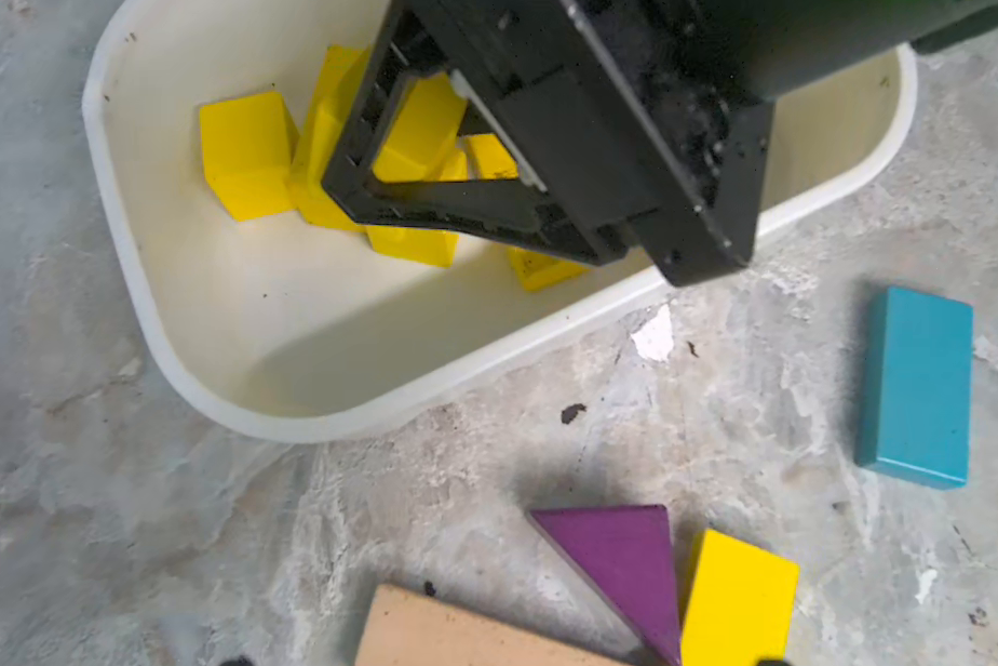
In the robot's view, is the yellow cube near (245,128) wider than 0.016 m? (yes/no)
Yes.
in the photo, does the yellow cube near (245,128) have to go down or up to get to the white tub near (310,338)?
Down.
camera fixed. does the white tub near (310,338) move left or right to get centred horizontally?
Right.
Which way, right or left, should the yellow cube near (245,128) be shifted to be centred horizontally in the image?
Right.
